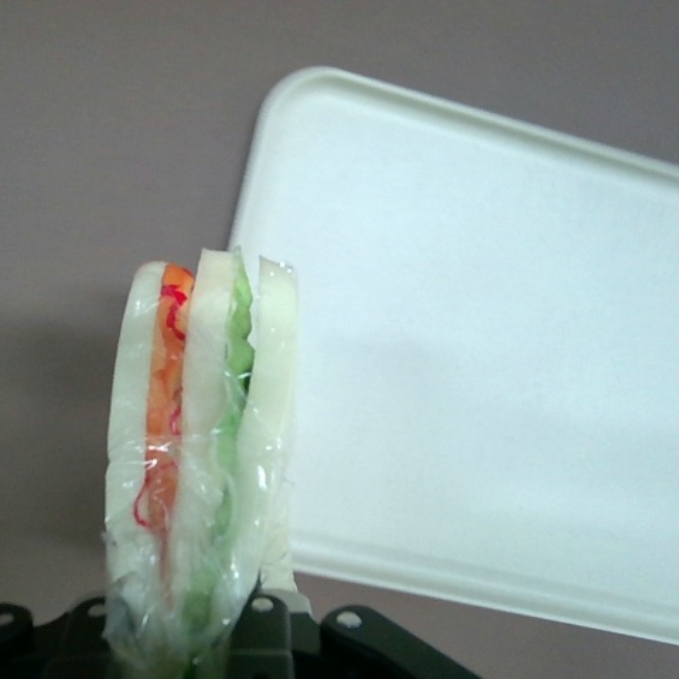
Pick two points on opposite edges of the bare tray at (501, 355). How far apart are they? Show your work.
True size ≈ 27.8 cm
Edges: (448, 599), (541, 128)
Apparent size = sqrt((541 - 448)^2 + (599 - 128)^2) = 480 px
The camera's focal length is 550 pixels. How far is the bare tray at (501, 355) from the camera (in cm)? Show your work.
Distance = focal length * true size / apparent size = 550 * 27.8 / 480 = 31.9 cm
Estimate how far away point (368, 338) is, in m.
0.310
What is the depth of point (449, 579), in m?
0.324
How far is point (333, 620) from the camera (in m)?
0.110
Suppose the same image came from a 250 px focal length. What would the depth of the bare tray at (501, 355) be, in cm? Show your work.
Distance = focal length * true size / apparent size = 250 * 27.8 / 480 = 14.5 cm
